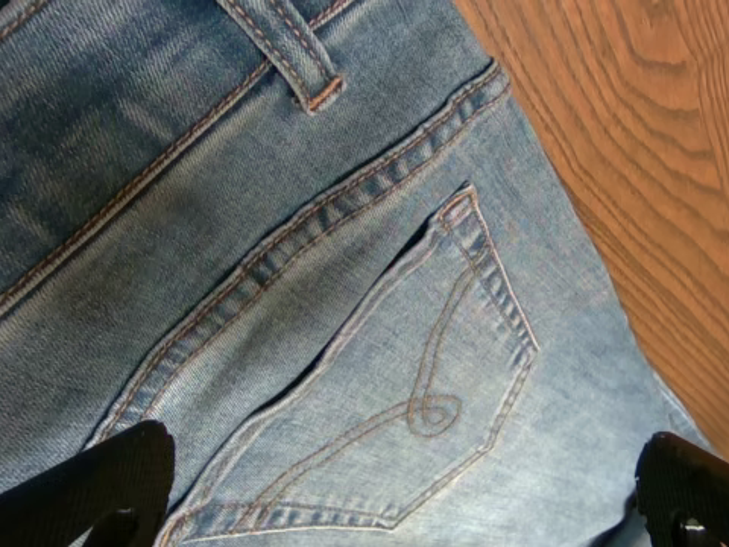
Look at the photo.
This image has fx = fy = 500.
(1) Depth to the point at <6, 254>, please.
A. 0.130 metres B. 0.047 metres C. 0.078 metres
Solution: A.
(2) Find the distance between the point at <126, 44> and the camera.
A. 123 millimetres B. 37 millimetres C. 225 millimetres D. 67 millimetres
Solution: A.
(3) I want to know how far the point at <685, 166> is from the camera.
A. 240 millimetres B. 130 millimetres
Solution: A.
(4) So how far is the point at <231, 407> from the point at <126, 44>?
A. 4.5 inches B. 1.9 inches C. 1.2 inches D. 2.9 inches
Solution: A.
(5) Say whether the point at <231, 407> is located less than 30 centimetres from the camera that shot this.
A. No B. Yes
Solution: B.
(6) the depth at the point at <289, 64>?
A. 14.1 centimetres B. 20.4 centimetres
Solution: A.
